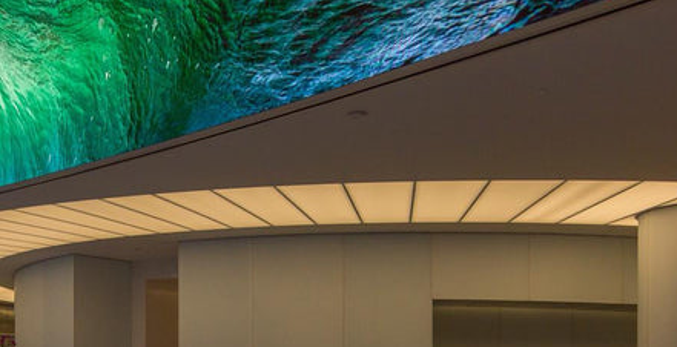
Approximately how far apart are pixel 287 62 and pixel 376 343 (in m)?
9.41

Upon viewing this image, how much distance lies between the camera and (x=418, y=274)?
1730 cm

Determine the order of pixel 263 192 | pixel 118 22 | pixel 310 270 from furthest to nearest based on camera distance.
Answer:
pixel 310 270
pixel 263 192
pixel 118 22

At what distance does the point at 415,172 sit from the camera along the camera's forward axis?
11500 millimetres

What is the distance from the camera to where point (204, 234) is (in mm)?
18089

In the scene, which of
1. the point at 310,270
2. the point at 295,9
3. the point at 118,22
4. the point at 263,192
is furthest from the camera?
the point at 310,270

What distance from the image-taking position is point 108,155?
35.5 feet

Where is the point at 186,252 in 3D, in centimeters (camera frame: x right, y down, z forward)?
(-256, 133, 1871)

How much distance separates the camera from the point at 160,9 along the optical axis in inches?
401

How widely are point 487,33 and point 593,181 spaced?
6341 millimetres

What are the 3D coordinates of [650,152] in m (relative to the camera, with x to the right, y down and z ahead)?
(2.79, -0.20, 10.34)

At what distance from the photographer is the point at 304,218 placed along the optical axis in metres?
16.0

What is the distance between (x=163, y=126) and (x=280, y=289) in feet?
26.4

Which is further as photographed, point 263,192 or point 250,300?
point 250,300

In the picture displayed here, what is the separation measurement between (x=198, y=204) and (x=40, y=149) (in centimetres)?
284

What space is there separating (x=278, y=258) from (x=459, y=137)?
8.46m

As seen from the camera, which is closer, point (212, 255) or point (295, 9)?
point (295, 9)

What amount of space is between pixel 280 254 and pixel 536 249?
397cm

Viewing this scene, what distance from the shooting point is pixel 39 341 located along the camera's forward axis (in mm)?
22495

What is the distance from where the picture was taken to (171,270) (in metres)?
22.5

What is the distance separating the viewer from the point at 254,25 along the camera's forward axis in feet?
29.0

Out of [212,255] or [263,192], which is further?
[212,255]

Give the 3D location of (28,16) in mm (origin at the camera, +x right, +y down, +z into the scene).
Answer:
(-3584, -1810, 12534)
